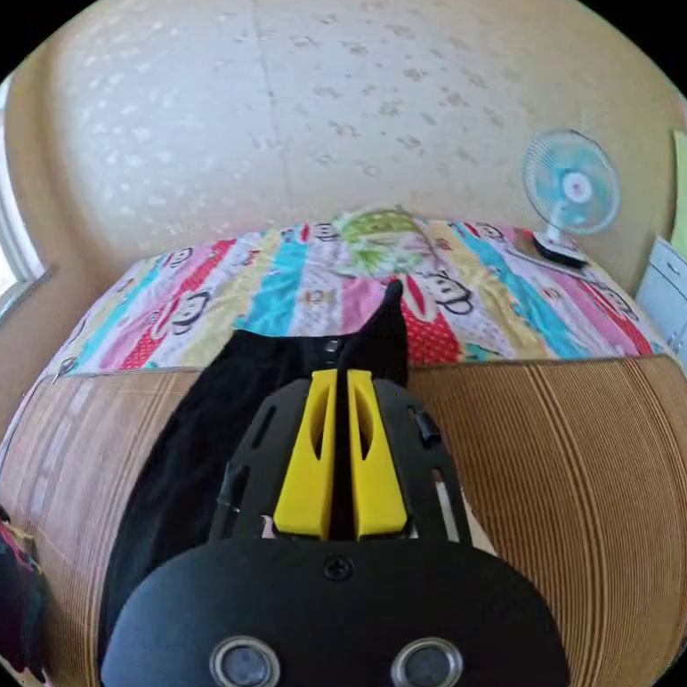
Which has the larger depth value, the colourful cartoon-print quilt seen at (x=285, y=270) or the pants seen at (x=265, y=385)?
The colourful cartoon-print quilt.

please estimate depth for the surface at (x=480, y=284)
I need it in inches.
21.6 in.

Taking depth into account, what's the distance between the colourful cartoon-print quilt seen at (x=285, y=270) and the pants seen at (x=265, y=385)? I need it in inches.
15.9 in.

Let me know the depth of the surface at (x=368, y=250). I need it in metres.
0.656 m.

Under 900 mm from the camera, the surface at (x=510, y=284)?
Yes.

